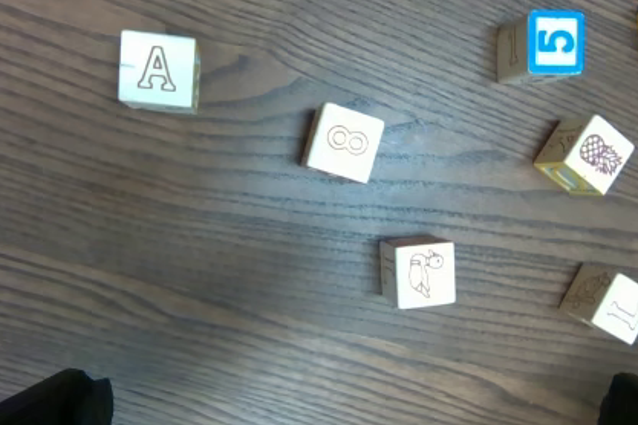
Query: If the gripper were lined up over the white-faced cube seen at (161, 57) but meant to reach the owl cube seen at (586, 153), which way should it shift in the image, left or right?
Options: left | right
Result: right
Query: Would the centre of the photo get closer to the owl cube seen at (586, 153) if the owl cube seen at (586, 153) were nudged slightly rightward?
Options: no | yes
Result: no
Query: Which of the gripper's sides, right or left, faces the white-faced cube seen at (161, 57) from the wrist camera's view?
Options: right | left
Result: left
Query: Suppose the image is mirrored top-to-bottom; is the owl cube seen at (586, 153) then positioned higher in it than the white-faced cube seen at (161, 57)?
Options: no | yes
Result: yes
